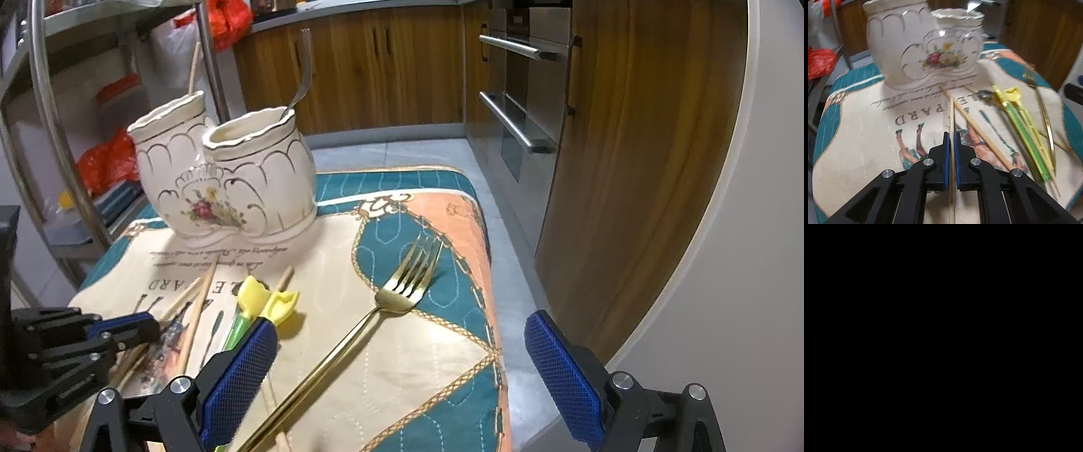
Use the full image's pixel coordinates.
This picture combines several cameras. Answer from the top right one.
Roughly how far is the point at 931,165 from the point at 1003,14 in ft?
2.334

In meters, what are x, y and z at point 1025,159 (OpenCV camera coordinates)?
(0.088, 0.054, 0.120)

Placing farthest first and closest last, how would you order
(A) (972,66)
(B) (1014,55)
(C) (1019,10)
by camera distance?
(C) (1019,10) > (B) (1014,55) > (A) (972,66)

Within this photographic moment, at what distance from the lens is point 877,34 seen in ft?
0.362

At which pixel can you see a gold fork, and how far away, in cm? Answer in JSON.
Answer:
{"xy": [1044, 114], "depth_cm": 15.6}

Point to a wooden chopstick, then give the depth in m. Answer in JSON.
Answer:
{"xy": [951, 114], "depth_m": 0.155}

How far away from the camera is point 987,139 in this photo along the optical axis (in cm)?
13.8

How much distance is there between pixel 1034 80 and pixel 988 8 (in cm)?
62.0

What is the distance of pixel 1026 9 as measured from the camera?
0.339 m

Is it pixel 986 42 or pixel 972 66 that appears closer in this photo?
pixel 972 66

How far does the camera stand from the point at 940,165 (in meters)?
0.082

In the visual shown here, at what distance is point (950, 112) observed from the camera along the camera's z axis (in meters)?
0.158

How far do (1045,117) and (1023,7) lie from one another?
0.529 metres

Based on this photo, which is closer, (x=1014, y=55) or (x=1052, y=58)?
(x=1014, y=55)

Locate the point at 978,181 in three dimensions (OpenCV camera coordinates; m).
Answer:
(0.019, 0.041, 0.068)

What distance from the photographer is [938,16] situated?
0.133 meters

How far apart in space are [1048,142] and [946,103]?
14.9cm

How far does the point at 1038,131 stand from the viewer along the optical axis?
0.140 meters

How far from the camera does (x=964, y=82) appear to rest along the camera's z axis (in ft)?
0.647

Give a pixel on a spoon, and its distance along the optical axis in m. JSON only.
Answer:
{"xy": [985, 94], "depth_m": 0.173}

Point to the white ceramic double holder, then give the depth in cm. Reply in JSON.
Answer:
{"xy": [918, 46], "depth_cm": 13.4}
